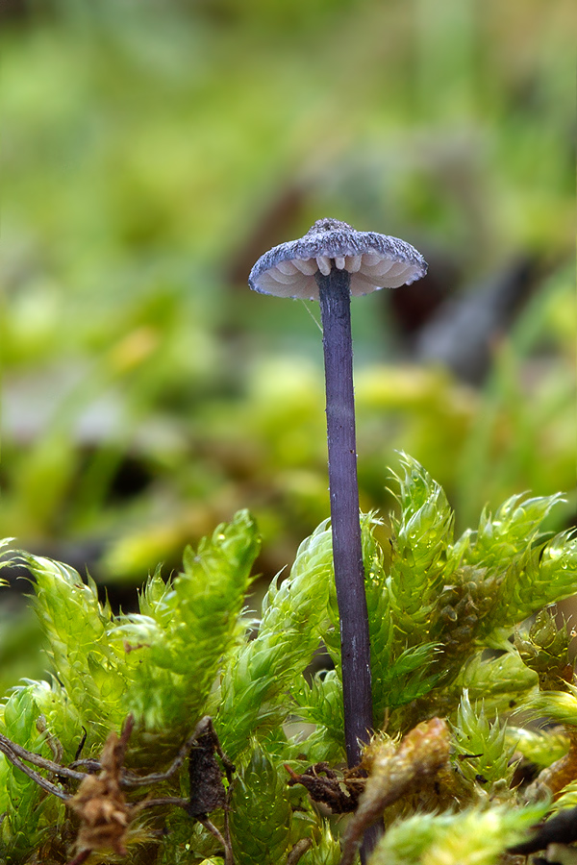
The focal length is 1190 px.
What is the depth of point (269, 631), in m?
0.097
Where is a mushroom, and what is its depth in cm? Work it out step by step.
Location: (333, 284)
Edge pixels: (333, 219), (356, 761)
Span in the image = sqrt((356 - 333)^2 + (761 - 219)^2) = 542 px
Real span: about 4.1 cm
Distance = focal length * real span / span in the image = 1190 * 4.1 / 542 = 9.0 cm
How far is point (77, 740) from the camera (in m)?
0.098
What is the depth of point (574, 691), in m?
0.098
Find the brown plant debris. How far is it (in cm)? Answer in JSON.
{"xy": [104, 800], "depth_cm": 8.1}
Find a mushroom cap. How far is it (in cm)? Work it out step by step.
Location: (344, 254)
Edge pixels: (252, 269), (421, 256)
Span in the image = sqrt((421 - 252)^2 + (269 - 256)^2) = 169 px
Real span: about 1.3 cm
Distance = focal length * real span / span in the image = 1190 * 1.3 / 169 = 9.2 cm
